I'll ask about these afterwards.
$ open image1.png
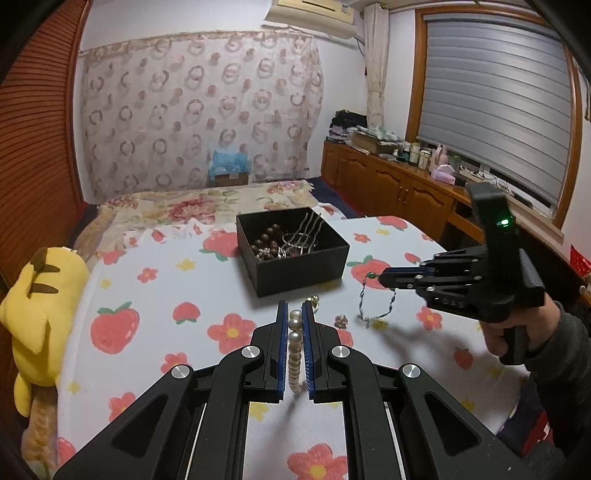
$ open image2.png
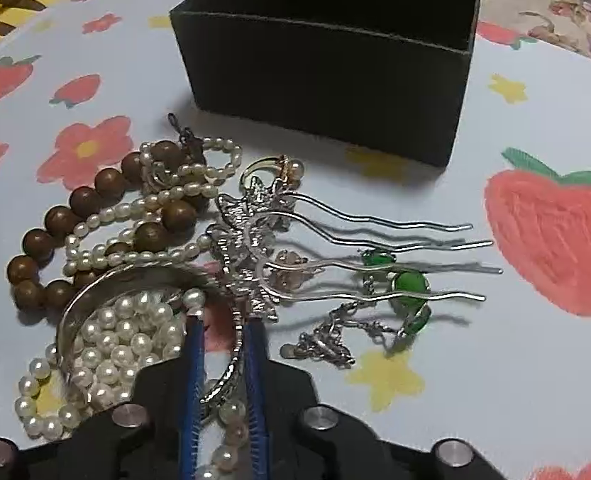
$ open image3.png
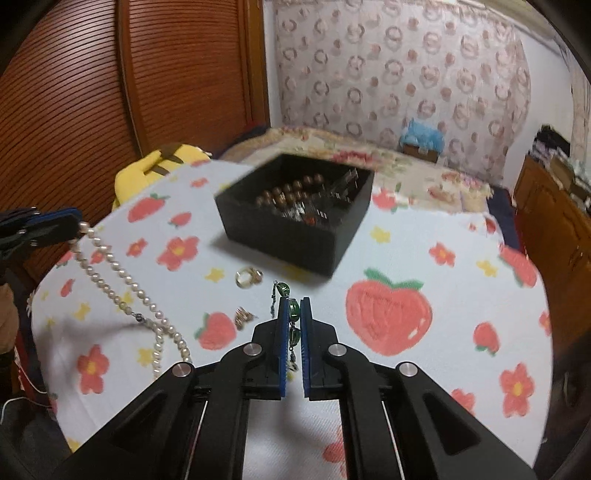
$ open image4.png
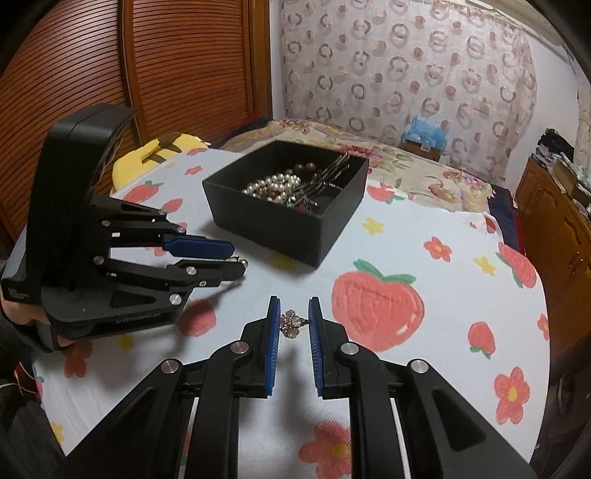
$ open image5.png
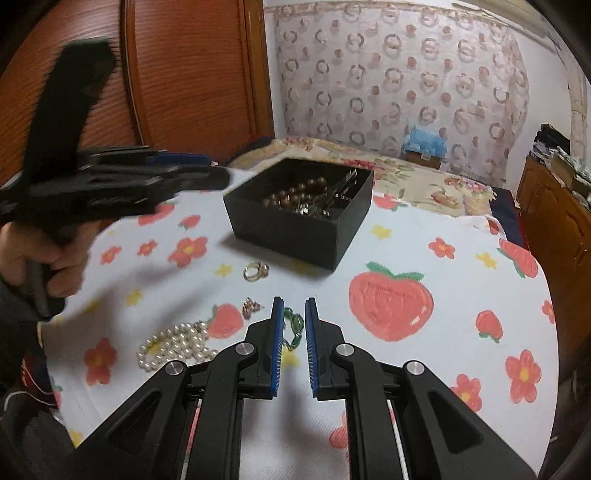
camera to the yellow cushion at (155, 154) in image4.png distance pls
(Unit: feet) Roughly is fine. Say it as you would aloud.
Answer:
Two feet.
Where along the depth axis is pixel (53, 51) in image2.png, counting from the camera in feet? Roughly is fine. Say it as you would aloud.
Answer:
One foot.
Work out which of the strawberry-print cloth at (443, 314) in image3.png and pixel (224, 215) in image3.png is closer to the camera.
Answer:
The strawberry-print cloth at (443, 314) in image3.png.
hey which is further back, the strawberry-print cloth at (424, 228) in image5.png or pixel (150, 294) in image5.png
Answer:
The strawberry-print cloth at (424, 228) in image5.png.
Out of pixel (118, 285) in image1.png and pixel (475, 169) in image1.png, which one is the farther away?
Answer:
Pixel (475, 169) in image1.png.
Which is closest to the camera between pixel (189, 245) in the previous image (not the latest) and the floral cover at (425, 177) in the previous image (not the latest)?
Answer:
Pixel (189, 245) in the previous image (not the latest).
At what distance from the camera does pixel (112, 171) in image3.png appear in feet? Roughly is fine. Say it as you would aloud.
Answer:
Two feet.
